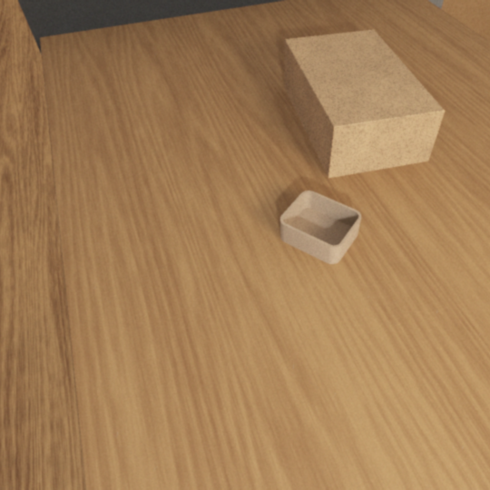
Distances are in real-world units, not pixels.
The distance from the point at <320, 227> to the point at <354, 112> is 16 cm.
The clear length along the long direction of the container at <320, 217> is 8 cm.
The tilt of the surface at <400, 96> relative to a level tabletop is 0 degrees.
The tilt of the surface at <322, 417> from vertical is 90 degrees.
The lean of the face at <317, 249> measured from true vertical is 0 degrees.
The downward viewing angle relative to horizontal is 50 degrees.
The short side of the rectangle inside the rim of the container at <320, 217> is 6 cm.
